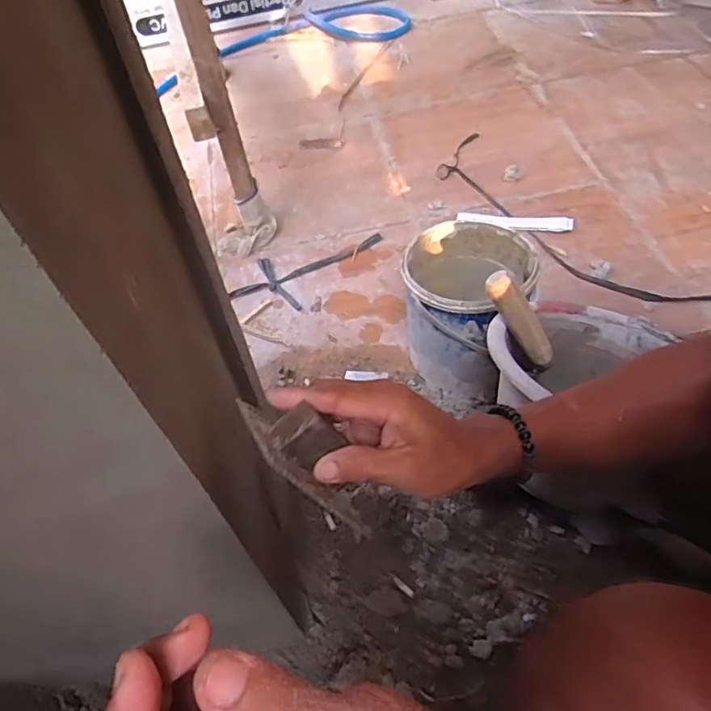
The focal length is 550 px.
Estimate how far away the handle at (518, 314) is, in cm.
62.4
